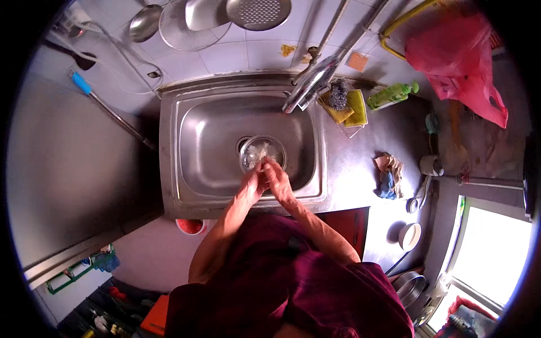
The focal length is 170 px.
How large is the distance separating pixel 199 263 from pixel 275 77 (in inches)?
26.18

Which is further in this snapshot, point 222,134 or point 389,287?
point 222,134

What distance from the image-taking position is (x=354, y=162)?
0.635m

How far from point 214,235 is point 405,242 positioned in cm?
90.0

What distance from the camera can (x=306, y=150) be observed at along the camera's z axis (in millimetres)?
715

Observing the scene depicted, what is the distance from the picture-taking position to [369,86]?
0.620 meters

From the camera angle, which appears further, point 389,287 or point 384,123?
point 384,123

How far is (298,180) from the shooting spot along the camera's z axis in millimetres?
769

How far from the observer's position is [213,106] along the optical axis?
2.302ft

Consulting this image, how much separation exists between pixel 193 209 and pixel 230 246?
11.93 inches

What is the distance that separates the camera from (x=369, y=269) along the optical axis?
307mm

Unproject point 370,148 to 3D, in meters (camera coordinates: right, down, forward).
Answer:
(0.410, -0.113, 0.636)

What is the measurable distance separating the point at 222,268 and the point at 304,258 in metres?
0.175

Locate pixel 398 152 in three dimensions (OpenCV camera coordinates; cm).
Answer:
(59.8, -11.2, 66.2)

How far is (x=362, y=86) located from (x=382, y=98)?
0.135m

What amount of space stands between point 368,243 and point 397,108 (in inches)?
26.15

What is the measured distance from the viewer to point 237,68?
545 millimetres

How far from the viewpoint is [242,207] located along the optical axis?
18.65 inches

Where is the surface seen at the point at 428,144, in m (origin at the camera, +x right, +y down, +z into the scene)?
(0.849, -0.172, 0.645)

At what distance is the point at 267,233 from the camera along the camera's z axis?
43.5 cm
